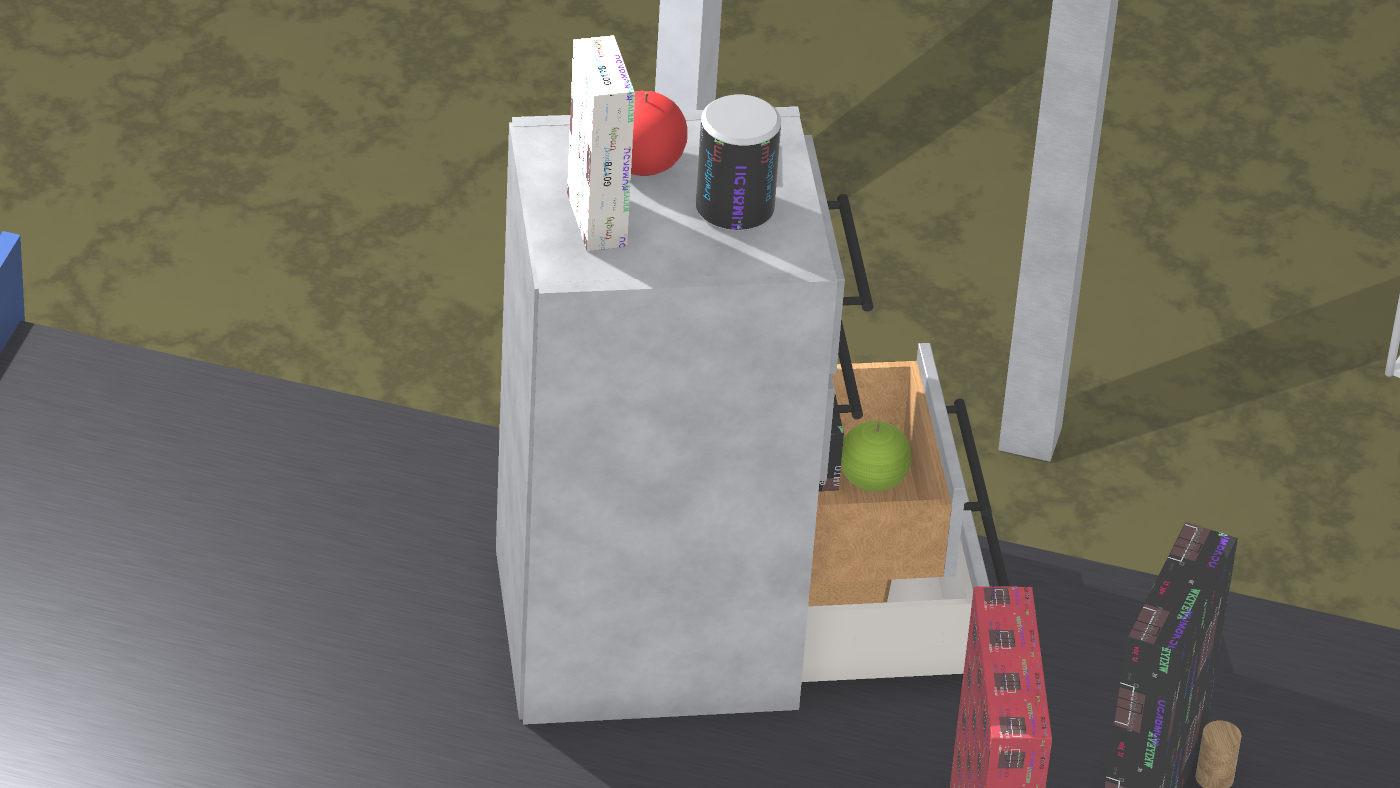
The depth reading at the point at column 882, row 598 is 490 cm.
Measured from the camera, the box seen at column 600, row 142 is 444 cm away.
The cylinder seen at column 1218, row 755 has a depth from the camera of 479 cm.
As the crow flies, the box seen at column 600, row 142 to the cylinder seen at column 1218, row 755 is 90 cm.
